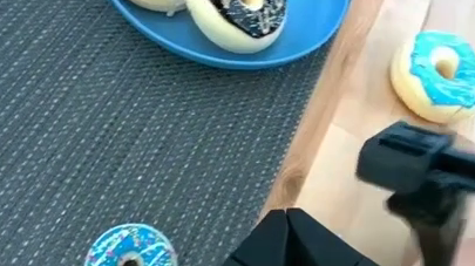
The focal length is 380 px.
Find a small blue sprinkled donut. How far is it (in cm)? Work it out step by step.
Location: (440, 80)
Edge pixels: (409, 40), (469, 114)
Size in pixels = sqrt((469 - 409)**2 + (114 - 40)**2) = 95 px
Actual size ~ 7.6 cm
Distance = focal length * actual size / size in pixels = 380 * 7.6 / 95 = 30.4 cm
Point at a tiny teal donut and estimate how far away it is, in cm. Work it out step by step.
Location: (131, 259)
Edge pixels: (85, 261), (176, 261)
Size in pixels = 176 - 85 = 91 px
Actual size ~ 4.9 cm
Distance = focal length * actual size / size in pixels = 380 * 4.9 / 91 = 20.5 cm
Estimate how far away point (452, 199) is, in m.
0.179
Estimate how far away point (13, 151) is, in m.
0.228
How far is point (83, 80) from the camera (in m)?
0.255
